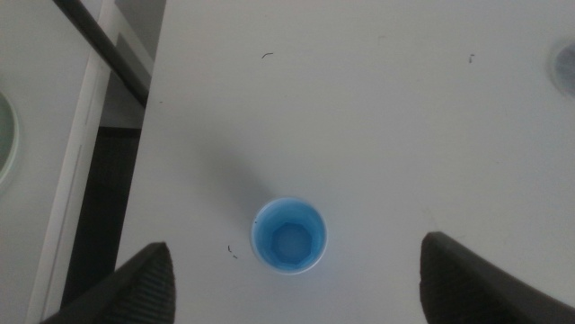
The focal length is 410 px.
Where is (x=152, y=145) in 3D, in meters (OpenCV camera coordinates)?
(-0.168, -0.023, 0.491)

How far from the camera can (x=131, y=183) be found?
47.5cm

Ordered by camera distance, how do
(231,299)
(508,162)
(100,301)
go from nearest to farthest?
(100,301) < (231,299) < (508,162)

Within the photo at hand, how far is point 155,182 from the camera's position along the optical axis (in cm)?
47.4

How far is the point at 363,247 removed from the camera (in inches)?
17.14

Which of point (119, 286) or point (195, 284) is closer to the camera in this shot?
point (119, 286)

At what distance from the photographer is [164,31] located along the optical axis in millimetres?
546

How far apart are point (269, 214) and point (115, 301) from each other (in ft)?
1.005

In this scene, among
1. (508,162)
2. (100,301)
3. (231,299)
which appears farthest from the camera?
(508,162)

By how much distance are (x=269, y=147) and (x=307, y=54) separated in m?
0.135

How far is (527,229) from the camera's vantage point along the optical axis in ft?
1.422

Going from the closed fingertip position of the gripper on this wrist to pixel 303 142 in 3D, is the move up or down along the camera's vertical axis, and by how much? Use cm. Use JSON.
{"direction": "up", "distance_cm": 5.4}

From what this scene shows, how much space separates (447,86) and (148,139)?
368mm

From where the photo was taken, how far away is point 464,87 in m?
0.493

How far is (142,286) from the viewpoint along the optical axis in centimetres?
9.5

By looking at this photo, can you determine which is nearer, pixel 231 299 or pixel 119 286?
pixel 119 286

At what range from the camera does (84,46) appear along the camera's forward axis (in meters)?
0.526

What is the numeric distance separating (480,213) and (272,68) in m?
0.297

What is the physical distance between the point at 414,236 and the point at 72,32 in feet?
1.630

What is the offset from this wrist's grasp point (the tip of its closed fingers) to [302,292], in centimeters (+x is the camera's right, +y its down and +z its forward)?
(0.7, 10.4, 30.4)

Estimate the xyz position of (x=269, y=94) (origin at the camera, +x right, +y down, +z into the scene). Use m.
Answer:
(-0.027, -0.087, 0.505)

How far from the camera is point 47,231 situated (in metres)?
0.441

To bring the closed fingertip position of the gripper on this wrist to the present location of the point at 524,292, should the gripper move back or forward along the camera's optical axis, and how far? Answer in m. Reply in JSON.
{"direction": "back", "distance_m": 0.037}

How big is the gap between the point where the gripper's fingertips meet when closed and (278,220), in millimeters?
301

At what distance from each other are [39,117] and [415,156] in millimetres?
449

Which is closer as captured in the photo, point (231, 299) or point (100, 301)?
point (100, 301)

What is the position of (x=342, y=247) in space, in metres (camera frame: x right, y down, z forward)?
(0.055, 0.090, 0.436)
